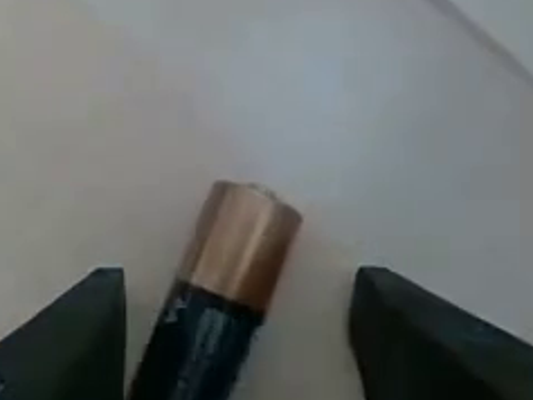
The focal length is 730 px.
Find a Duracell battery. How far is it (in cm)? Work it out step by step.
Pixel: (212, 317)
Edges: (152, 337), (237, 372)
Size in the image = √((237 − 152)² + (372 − 337)²) = 92 px
Real size ≈ 1.3 cm
Depth = focal length × real size / size in the image = 730 × 1.3 / 92 = 10.3 cm
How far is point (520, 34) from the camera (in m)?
0.12
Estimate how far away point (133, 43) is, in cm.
12.2
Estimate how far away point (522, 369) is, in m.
0.07
